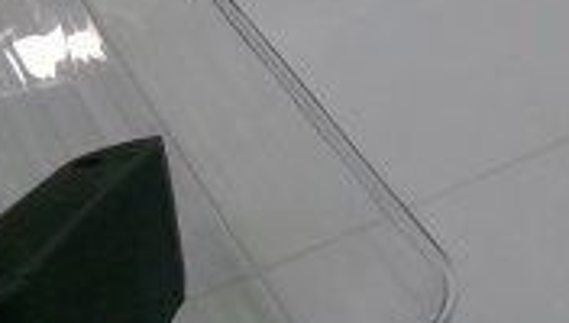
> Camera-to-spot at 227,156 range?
Maybe 22.6 cm.
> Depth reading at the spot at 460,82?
Roughly 26.0 cm from the viewpoint.
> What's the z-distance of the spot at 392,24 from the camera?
Close to 28.4 cm.
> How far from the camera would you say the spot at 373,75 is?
About 25.9 cm from the camera.
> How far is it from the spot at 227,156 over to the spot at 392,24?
Close to 9.9 cm.
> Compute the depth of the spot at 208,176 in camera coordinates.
22.0 cm or so.
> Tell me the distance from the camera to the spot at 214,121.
The depth is 23.8 cm.
